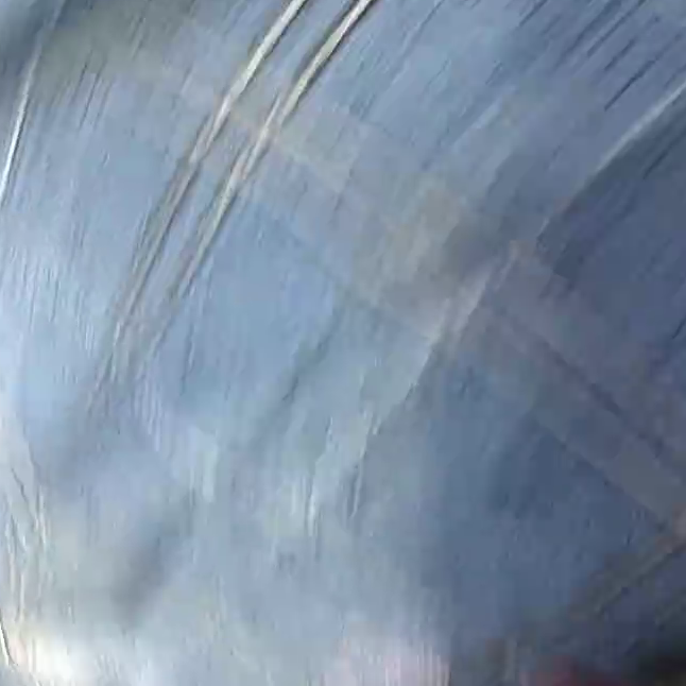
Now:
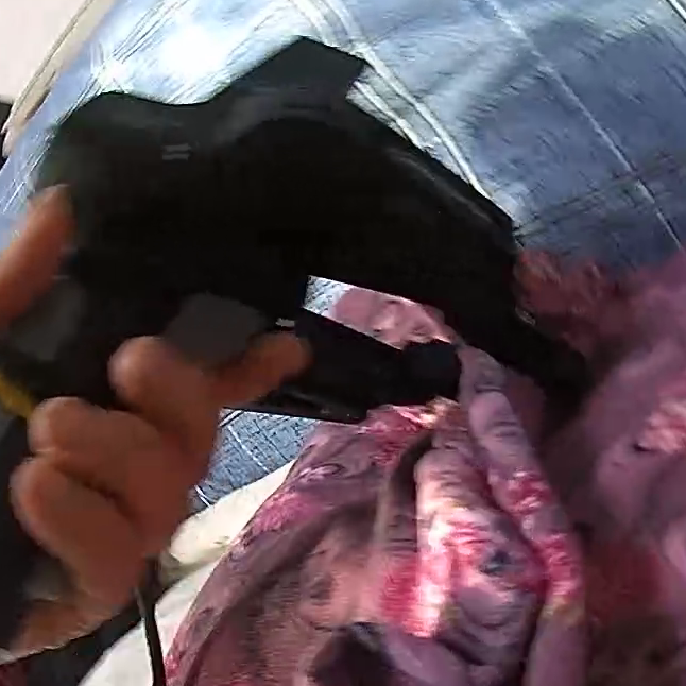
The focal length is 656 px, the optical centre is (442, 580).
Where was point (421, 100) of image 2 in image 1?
[147, 588]
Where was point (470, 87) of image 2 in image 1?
[192, 568]
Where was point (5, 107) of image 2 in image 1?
out of view
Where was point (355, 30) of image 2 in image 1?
[26, 488]
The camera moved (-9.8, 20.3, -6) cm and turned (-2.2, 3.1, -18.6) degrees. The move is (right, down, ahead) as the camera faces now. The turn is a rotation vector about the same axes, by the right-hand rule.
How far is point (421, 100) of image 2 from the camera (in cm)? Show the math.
In image 1: (147, 588)
Lens distortion: too large to triangulate
Estimated depth ~ 26.7 cm
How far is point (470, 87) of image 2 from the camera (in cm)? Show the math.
In image 1: (192, 568)
Lens distortion: too large to triangulate
Estimated depth ~ 25.4 cm
